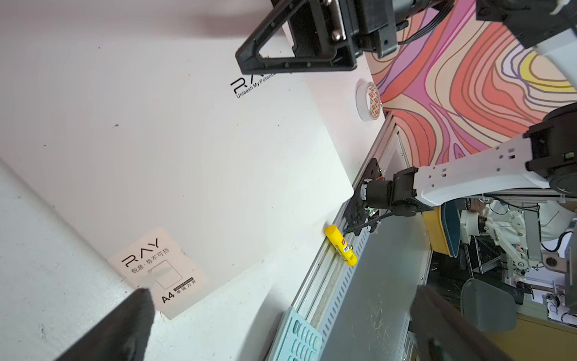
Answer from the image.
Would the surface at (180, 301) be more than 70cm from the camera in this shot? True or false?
False
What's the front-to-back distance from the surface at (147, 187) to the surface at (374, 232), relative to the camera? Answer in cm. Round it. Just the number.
45
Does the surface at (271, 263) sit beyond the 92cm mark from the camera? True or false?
False
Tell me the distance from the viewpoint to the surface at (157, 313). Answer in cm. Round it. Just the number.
28
